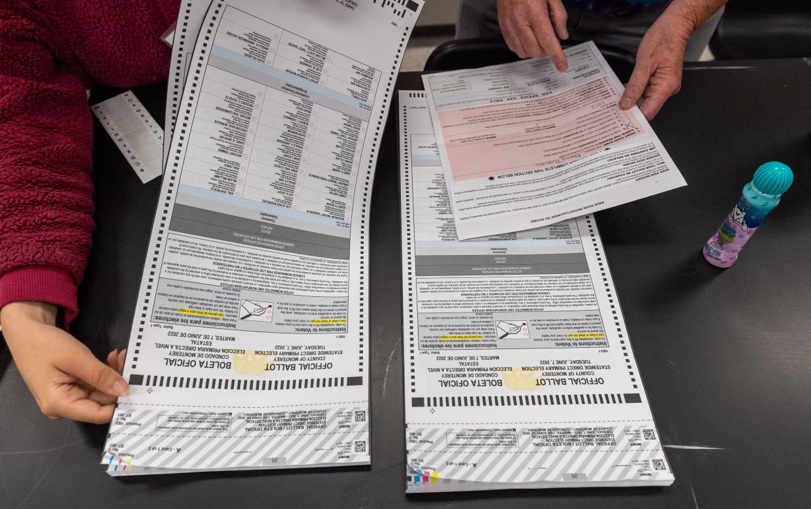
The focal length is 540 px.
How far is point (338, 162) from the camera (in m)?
0.54
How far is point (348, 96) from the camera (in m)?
0.55
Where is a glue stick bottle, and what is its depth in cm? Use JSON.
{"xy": [748, 213], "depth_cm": 46.3}
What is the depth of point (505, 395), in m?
0.44
